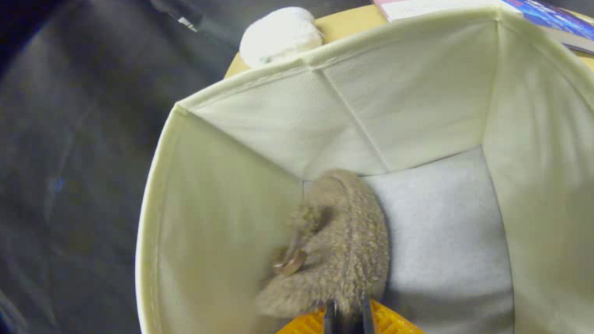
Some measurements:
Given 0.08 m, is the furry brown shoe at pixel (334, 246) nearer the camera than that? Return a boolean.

false

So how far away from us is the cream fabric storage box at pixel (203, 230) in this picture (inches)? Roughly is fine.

6 in

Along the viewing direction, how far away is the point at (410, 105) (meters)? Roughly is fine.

0.14 m

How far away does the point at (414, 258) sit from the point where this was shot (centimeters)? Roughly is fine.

18 cm

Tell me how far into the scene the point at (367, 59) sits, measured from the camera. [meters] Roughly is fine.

0.11 m

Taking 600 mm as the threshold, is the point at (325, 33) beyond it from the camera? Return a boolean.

false

